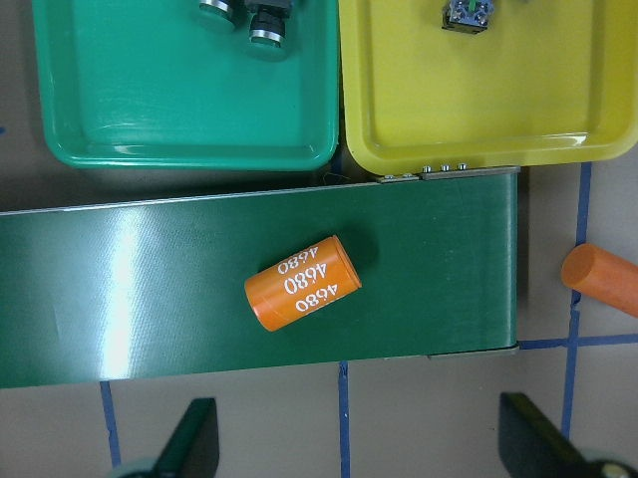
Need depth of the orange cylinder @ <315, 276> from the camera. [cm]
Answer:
34.6
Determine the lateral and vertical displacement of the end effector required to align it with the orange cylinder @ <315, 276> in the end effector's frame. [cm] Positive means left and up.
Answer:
(1.7, 1.3)
